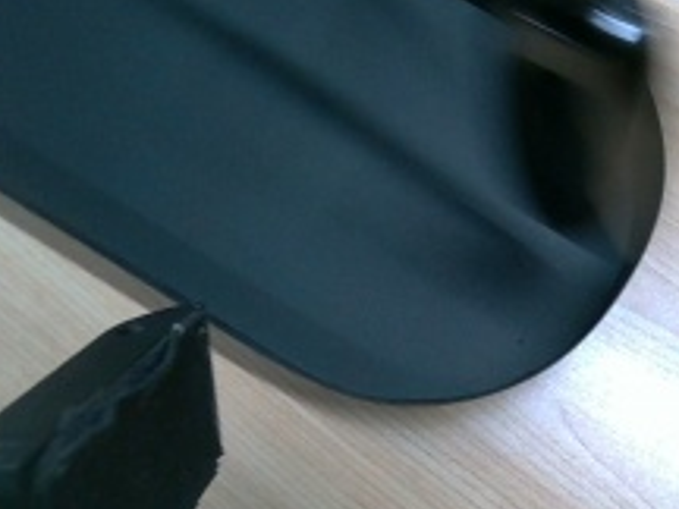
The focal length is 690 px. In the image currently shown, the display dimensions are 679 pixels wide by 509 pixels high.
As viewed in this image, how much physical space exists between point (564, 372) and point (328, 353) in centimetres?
7.8

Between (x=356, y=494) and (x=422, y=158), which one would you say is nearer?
(x=356, y=494)

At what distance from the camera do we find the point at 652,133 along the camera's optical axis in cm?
23.1

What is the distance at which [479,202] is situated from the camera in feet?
0.77

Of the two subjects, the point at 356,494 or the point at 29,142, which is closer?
the point at 356,494

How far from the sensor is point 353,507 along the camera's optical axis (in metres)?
0.21

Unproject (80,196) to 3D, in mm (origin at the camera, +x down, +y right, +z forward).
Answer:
(-19, -87, 257)

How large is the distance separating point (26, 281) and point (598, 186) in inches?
7.77

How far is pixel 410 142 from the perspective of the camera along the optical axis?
244mm

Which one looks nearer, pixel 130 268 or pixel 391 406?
pixel 391 406

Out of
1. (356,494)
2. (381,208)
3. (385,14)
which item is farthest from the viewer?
(385,14)

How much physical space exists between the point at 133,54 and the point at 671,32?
0.20 m

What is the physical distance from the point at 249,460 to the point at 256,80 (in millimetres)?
133

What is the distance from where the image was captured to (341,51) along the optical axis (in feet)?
0.84

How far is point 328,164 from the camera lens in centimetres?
24.6

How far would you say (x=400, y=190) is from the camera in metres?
0.24

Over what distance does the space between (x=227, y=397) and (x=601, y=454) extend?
0.12 meters

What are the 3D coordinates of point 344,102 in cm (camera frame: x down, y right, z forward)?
(-5.4, 0.3, 25.2)

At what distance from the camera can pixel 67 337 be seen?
244 millimetres

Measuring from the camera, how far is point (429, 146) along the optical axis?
0.24 meters

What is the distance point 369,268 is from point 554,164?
0.245ft

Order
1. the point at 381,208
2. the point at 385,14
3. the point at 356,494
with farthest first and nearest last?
the point at 385,14, the point at 381,208, the point at 356,494

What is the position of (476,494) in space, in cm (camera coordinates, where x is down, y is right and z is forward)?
(7.6, 4.3, 20.9)
